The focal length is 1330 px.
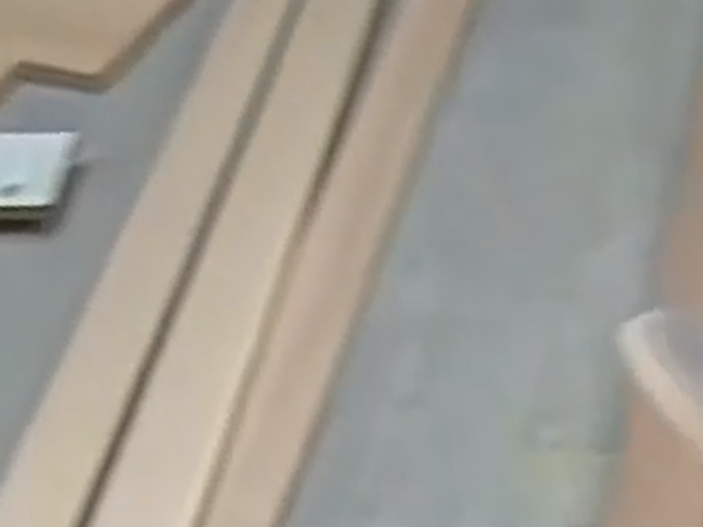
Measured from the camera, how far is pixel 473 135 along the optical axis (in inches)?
34.05

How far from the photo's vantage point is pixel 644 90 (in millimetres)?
949

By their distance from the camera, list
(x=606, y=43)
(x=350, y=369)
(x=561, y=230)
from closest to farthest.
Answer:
1. (x=350, y=369)
2. (x=561, y=230)
3. (x=606, y=43)

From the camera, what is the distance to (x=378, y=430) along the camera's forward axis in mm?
716

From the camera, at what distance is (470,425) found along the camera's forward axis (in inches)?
28.78

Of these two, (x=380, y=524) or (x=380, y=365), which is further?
(x=380, y=365)

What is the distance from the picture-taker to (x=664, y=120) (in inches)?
37.44

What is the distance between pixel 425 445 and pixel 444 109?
243mm

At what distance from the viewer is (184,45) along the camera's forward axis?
1.005m

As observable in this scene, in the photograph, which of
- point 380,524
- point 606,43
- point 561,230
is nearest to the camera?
point 380,524

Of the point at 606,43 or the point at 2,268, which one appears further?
the point at 606,43

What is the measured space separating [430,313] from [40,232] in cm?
27.7

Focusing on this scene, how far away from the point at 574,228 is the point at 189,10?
1.112ft

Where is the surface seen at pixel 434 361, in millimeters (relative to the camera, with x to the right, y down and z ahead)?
(48, 56, 761)

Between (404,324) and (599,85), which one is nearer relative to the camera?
(404,324)

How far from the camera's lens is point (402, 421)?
2.380ft

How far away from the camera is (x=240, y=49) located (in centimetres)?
102.6

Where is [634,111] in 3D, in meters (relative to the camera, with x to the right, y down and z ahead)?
(0.200, -0.108, 0.941)

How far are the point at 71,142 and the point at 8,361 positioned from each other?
0.159m

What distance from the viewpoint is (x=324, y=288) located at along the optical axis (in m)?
0.781

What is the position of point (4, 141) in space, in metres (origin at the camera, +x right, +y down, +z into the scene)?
(-0.235, -0.083, 0.900)

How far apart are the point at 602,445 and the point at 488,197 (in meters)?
0.208

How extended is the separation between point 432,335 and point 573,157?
20.0 cm
